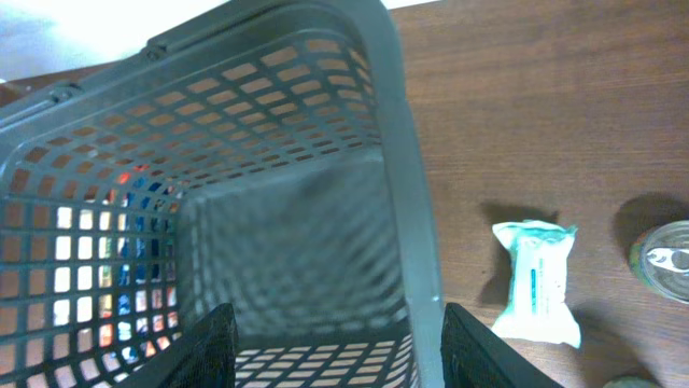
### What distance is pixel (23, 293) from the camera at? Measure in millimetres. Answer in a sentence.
Looking through the camera, pixel (23, 293) is about 346 millimetres away.

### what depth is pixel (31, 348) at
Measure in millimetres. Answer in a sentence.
From where the picture was taken, pixel (31, 348) is about 344 millimetres away.

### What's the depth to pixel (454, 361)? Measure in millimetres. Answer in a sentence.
Pixel (454, 361) lies at roughly 83 millimetres from the camera.

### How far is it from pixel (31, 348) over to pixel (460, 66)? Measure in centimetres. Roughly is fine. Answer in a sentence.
The distance of pixel (31, 348) from pixel (460, 66) is about 57 centimetres.

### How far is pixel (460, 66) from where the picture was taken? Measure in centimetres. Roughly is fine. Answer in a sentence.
Pixel (460, 66) lies at roughly 45 centimetres from the camera.

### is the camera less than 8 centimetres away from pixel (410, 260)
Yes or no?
No.

